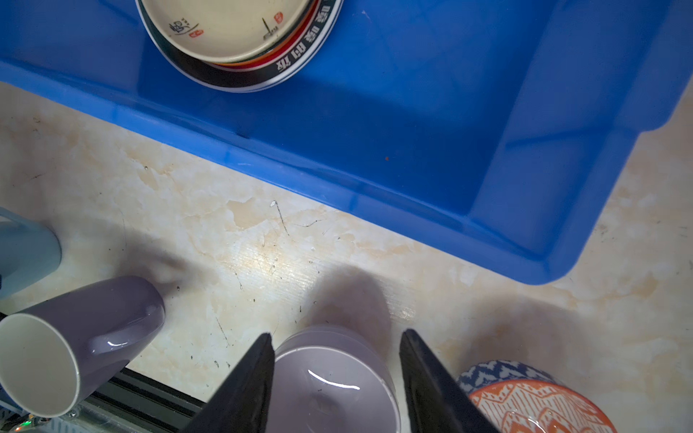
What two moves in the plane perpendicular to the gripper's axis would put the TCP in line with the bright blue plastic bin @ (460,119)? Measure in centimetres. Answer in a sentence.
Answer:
It's 10.5 centimetres to the right and 5.7 centimetres up in the gripper's frame.
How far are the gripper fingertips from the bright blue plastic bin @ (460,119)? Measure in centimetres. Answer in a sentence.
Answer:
The bright blue plastic bin is 19.0 centimetres away.
